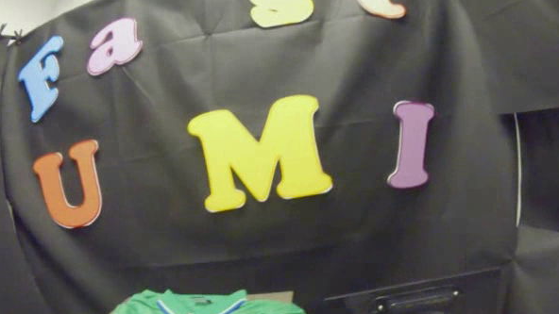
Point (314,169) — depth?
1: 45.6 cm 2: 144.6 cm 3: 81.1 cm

3

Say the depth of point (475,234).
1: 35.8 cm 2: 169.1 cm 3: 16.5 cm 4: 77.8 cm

4

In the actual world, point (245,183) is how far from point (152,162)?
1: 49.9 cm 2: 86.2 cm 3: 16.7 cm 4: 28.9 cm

4

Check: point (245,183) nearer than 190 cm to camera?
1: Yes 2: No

1

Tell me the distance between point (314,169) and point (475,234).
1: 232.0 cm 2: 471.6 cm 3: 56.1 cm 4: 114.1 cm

3

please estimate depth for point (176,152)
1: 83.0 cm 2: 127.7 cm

1

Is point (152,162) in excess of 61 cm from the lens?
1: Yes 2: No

1

